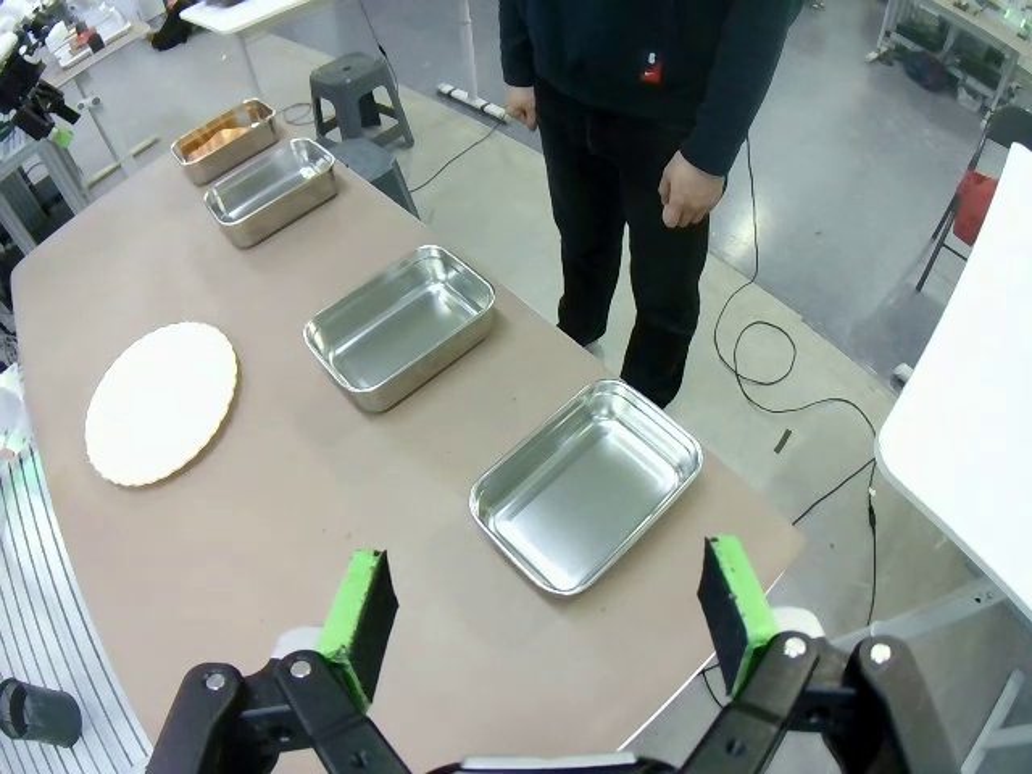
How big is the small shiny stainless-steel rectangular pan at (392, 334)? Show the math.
True size ≈ 19.3 cm
Opposite edges: (332, 375), (478, 274)
Size in pixels = √((478 − 332)² + (375 − 274)²) = 178 px
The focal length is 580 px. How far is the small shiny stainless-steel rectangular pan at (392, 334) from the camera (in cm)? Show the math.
Depth = focal length × true size ÷ size in pixels = 580 × 19.3 ÷ 178 = 62.9 cm
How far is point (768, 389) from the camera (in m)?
1.586
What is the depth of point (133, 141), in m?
2.623
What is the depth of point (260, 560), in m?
0.506
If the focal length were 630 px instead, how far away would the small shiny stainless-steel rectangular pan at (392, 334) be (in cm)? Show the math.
Depth = focal length × true size ÷ size in pixels = 630 × 19.3 ÷ 178 = 68.3 cm
